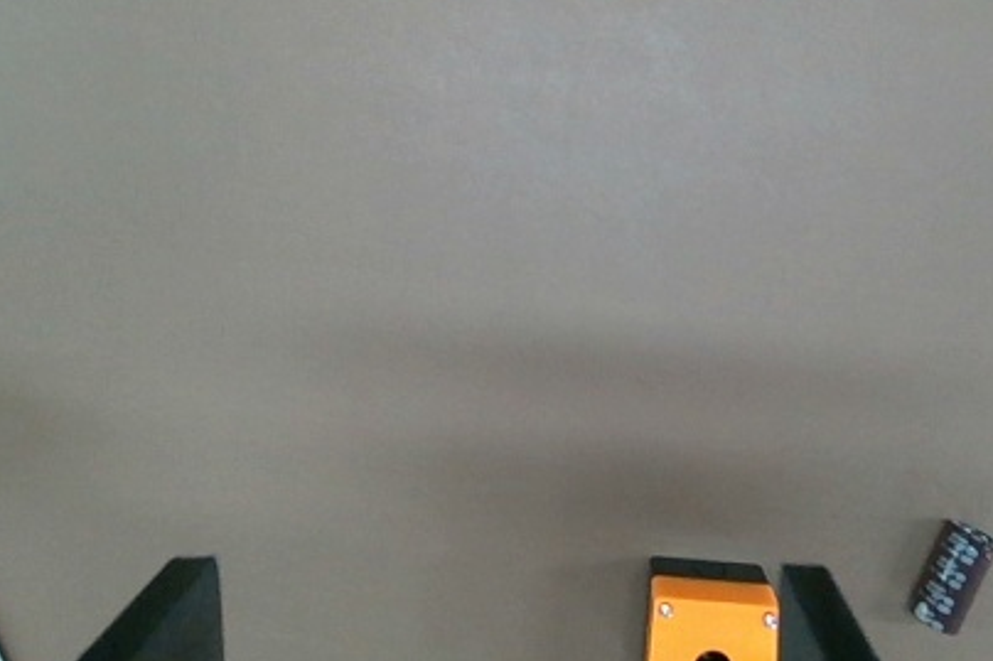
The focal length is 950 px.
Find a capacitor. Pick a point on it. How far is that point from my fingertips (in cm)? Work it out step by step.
Where the fingertips would meet: pixel (508, 588), depth ~ 16.4 cm
Capacitor: pixel (959, 578), depth ~ 56.0 cm
Forward = object depth - fingertip depth = 56.0 - 16.4 = 39.6 cm
Right of the fingertips ~ 24.1 cm
Down from the fingertips ~ 14.0 cm
Distance = sqrt(forward**2 + right**2 + down**2) = sqrt(39.6**2 + 24.1**2 + 14.0**2) = 48.4 cm
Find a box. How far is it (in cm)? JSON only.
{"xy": [714, 652], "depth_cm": 54.3}
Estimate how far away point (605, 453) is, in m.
0.592
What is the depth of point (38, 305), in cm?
60.0
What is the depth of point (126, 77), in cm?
58.9
